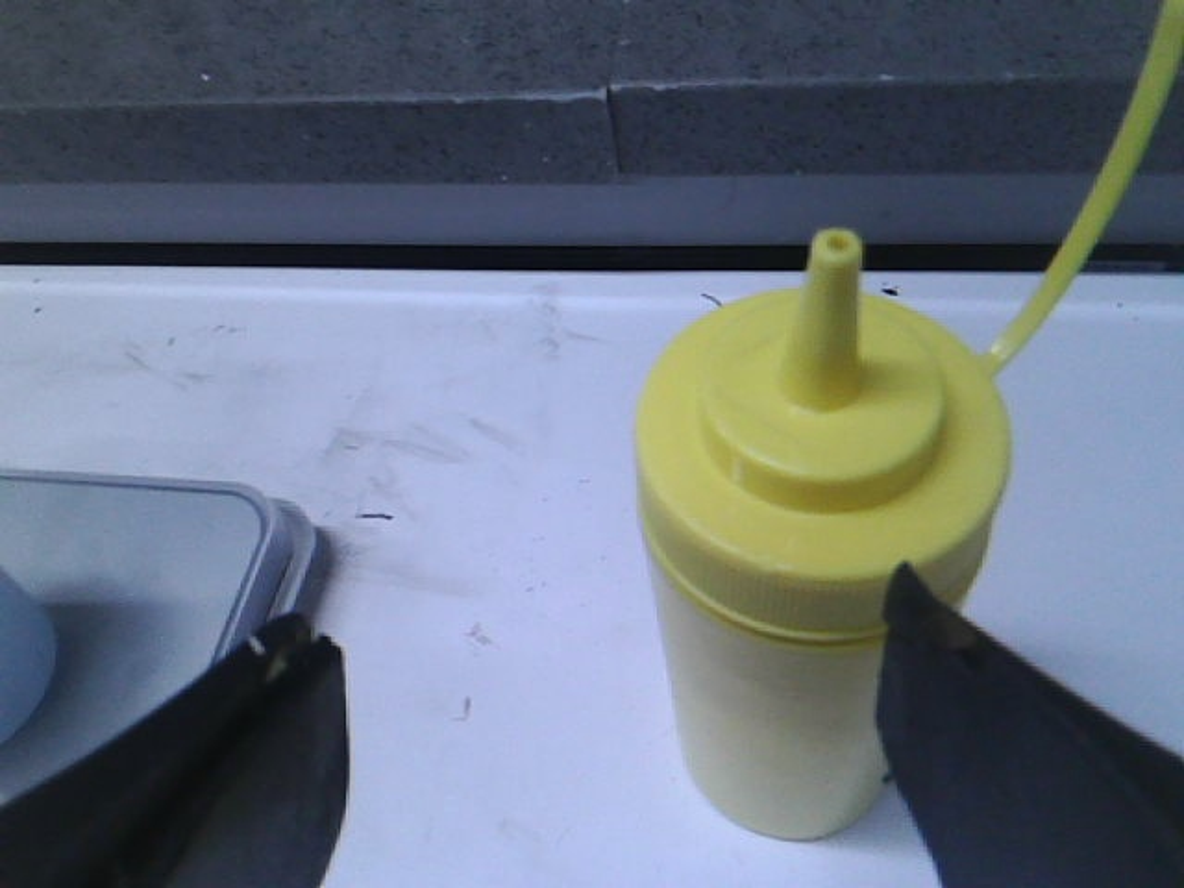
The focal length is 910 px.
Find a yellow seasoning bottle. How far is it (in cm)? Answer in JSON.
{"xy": [824, 439], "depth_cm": 13.6}
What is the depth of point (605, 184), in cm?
37.0
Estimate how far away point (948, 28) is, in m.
0.324
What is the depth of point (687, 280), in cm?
39.9
